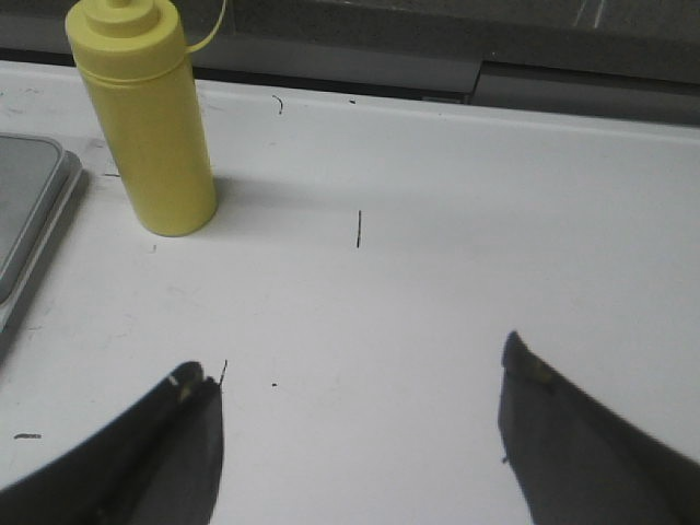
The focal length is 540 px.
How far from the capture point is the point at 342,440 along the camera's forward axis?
0.33 metres

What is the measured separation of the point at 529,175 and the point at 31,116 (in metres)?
0.44

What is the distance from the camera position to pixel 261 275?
0.40 metres

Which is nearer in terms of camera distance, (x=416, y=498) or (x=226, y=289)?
(x=416, y=498)

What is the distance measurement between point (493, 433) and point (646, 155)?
324 millimetres

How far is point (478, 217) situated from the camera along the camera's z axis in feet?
1.48

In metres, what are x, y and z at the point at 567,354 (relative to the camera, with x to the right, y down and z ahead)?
(0.154, 0.074, 0.380)

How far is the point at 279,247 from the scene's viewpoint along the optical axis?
415 mm

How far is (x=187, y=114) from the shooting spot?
33.4cm

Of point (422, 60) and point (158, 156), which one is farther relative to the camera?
point (422, 60)

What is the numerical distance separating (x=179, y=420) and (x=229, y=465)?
252mm

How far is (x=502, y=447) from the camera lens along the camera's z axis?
339mm

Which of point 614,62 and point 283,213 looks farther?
point 614,62

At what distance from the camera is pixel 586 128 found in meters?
0.52

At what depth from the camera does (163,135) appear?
32.9 cm

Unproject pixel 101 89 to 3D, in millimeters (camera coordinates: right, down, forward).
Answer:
(-135, -89, 300)
